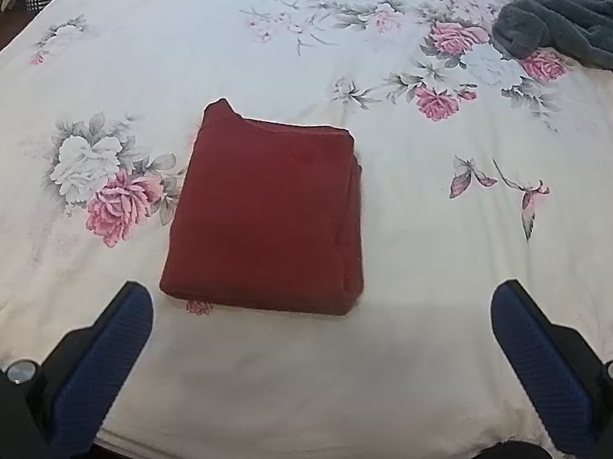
need width of the dark red garment at pixel (x=266, y=230)
[A] 25.8 centimeters [B] 48.6 centimeters [C] 13.7 centimeters
A
As seen in the photo, which lies farther from the camera: the grey garment at pixel (x=596, y=17) or the dark red garment at pixel (x=266, y=230)?
[A] the dark red garment [B] the grey garment
B
